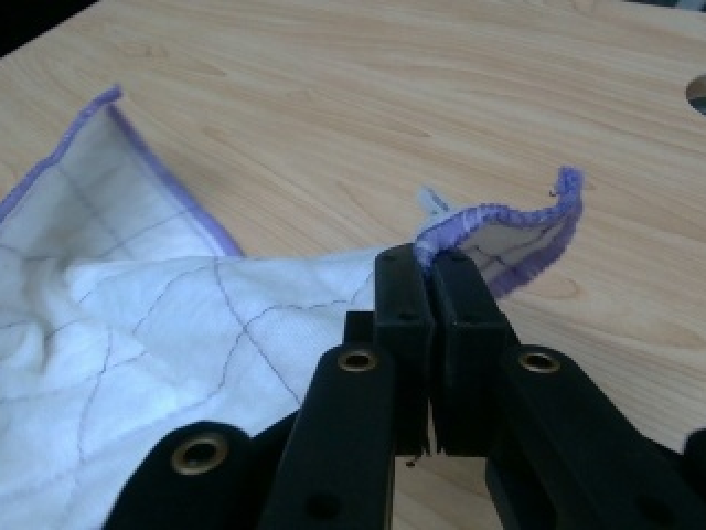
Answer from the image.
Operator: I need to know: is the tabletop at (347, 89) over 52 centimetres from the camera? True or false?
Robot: false
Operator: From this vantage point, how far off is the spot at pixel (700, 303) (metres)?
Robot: about 0.195 metres
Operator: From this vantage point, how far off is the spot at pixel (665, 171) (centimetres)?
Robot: about 24.0 centimetres
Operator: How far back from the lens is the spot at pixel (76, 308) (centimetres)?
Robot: about 22.5 centimetres
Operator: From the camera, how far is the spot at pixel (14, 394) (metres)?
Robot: about 0.211 metres
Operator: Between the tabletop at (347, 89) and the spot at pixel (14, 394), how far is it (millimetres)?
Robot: about 256 millimetres
